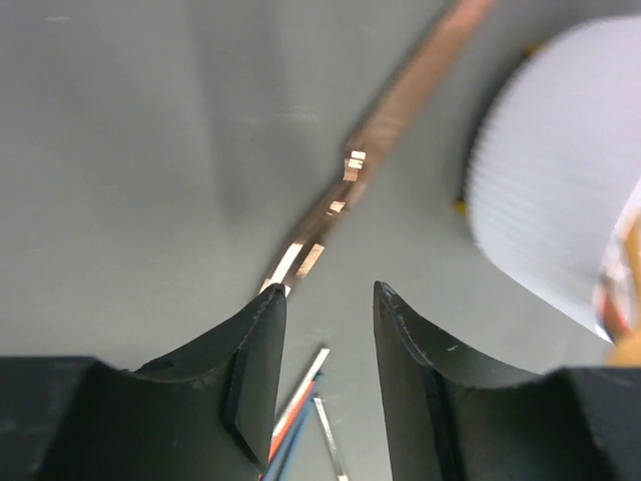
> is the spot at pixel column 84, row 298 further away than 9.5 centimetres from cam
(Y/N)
Y
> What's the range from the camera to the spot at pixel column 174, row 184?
15.6 centimetres
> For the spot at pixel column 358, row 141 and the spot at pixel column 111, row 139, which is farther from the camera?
the spot at pixel column 358, row 141
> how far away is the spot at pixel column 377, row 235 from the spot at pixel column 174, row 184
11.0 centimetres
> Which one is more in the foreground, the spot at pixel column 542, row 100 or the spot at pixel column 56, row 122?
the spot at pixel column 56, row 122
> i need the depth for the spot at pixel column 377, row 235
21.8 centimetres
